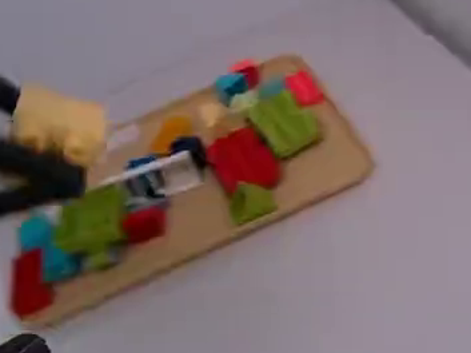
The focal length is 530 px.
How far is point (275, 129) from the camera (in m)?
0.563
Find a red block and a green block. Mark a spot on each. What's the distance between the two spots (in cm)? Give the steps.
Red block: pixel (30, 293), depth ≈ 49.7 cm
Green block: pixel (288, 126), depth ≈ 56.1 cm
Offset in the image plane ≈ 29.6 cm
Depth offset = 56.1 - 49.7 = 6.4 cm
Distance = √(offset in the image plane² + depth offset²) = √(29.6² + 6.4²) = 30.3 cm
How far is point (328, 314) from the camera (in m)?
0.417
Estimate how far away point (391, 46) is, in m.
0.666
